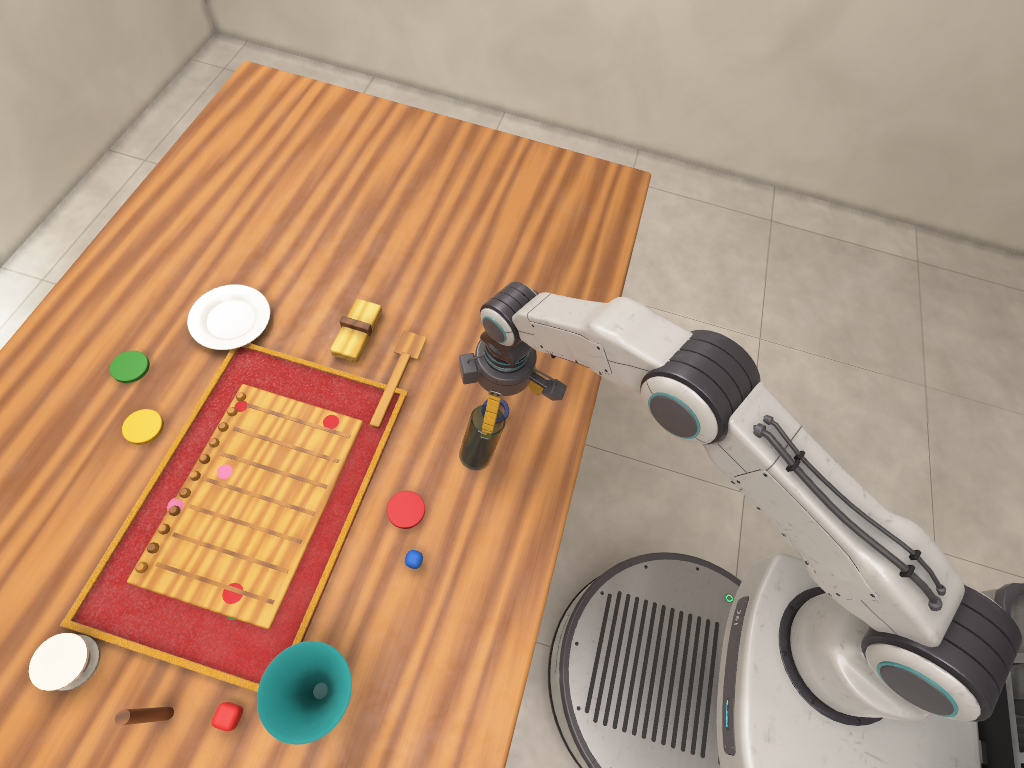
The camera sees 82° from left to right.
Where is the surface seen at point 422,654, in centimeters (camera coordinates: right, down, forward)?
(-12.8, 38.6, 83.5)

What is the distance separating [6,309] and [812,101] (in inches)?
112.36

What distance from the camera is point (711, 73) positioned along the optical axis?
2154 millimetres

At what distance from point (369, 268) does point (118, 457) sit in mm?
530

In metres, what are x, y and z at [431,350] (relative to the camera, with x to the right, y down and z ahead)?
(-0.147, -0.061, 1.066)

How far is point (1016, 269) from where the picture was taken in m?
2.386

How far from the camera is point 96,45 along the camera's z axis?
206.3 centimetres

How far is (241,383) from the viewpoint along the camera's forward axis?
3.278 ft

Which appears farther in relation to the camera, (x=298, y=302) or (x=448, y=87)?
(x=448, y=87)

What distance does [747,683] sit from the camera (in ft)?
2.251

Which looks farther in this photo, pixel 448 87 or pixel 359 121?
pixel 448 87

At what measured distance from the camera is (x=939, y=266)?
235.5 centimetres

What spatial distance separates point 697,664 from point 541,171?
3.879 feet

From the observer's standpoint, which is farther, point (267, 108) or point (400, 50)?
point (400, 50)

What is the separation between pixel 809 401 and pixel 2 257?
108.86 inches

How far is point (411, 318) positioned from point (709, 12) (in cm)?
167.9

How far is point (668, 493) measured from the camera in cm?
180.6

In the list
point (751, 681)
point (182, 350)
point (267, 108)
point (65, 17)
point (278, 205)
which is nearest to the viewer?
point (751, 681)

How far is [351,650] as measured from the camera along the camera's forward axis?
829 mm

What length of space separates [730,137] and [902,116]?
58.0 centimetres

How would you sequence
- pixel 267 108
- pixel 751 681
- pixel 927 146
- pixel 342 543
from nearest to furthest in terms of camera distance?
pixel 751 681 < pixel 342 543 < pixel 267 108 < pixel 927 146

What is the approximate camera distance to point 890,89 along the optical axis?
6.657ft

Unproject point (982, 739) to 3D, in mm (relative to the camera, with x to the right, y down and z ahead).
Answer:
(548, 414, 682)
